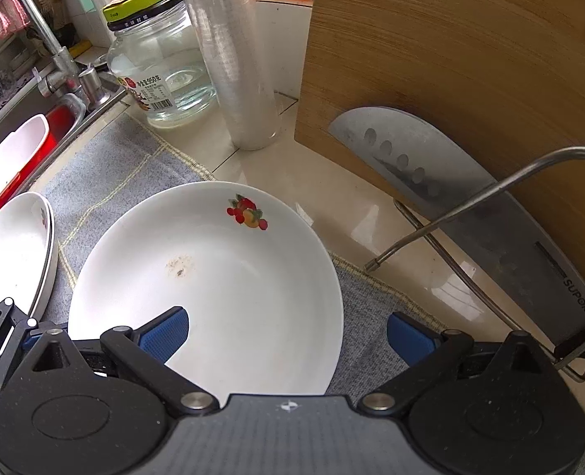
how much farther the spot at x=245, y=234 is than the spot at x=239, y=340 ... 27 mm
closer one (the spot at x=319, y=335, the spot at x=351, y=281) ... The spot at x=319, y=335
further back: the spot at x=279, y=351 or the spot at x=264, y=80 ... The spot at x=264, y=80
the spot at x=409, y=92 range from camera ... 121 mm
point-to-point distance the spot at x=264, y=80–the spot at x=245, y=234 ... 121 mm
